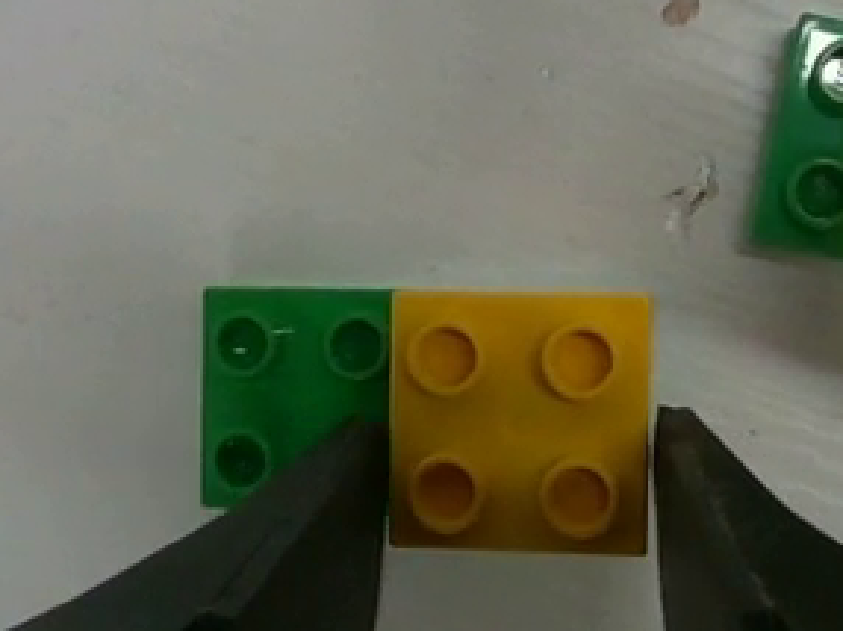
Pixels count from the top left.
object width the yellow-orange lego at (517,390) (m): 0.030
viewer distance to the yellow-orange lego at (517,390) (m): 0.138
